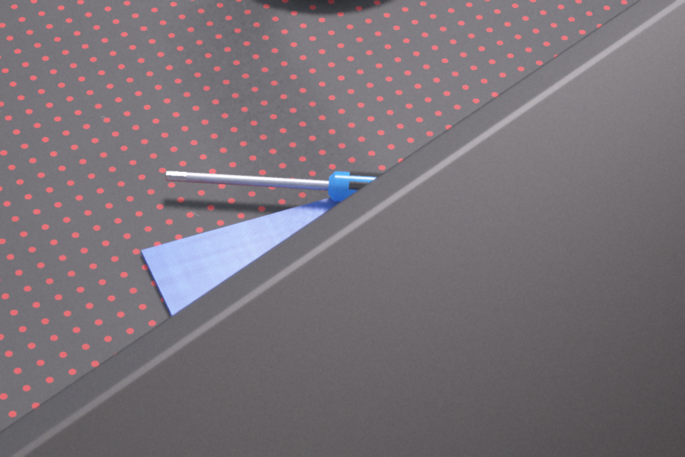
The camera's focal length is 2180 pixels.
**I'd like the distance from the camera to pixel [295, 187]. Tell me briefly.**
Around 106.4 cm.

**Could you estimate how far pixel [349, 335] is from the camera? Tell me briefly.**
Around 50.9 cm.

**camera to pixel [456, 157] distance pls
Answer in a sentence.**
Its depth is about 49.7 cm.

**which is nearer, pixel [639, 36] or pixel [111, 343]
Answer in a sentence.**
It looks like pixel [639, 36] is nearer.

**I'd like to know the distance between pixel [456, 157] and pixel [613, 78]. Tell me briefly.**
About 5.7 cm, straight-line.

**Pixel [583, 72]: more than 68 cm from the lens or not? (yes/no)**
no

